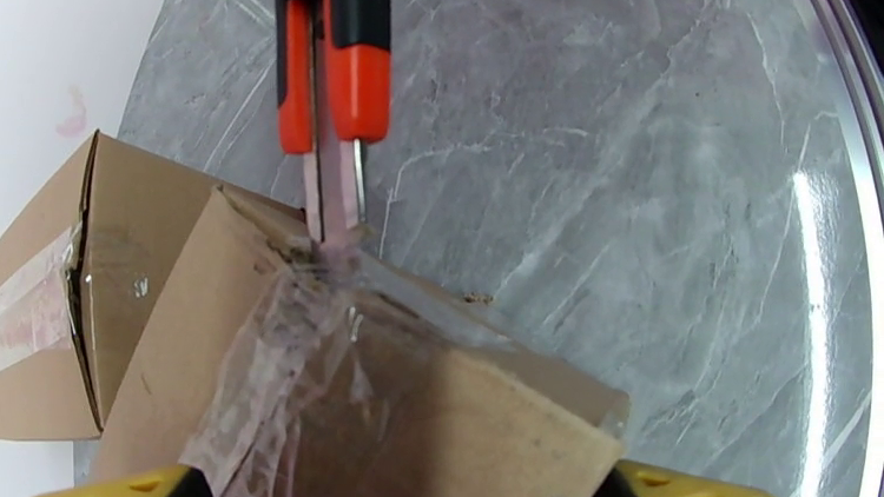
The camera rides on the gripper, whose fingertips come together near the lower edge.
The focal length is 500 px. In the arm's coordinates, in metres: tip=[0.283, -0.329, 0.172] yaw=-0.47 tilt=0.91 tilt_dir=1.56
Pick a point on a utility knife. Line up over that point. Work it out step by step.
Utility knife: pixel (341, 34)
Where the gripper would land: (414, 491)
Error right in the image ≈ -0.002 m
Error up in the image ≈ 0.090 m
Image right, in the arm's axes = (cos(yaw), sin(yaw)) = (cos(-0.47), sin(-0.47)) = (0.892, -0.453)
Image up, in the arm's axes = (-sin(yaw), cos(yaw)) = (0.453, 0.892)
Move = error right × image right + error up × image up = -0.002 × (0.892, -0.453) + 0.090 × (0.453, 0.892) = (0.039, 0.081) m
Target = tip + move = (0.283, -0.329) + (0.039, 0.081) = (0.322, -0.248) m
Distance to move = √(0.039² + 0.081²) = 0.090 m
Lined up to begin with (within 0.02 m)? 0.090 ≥ 0.02, so no
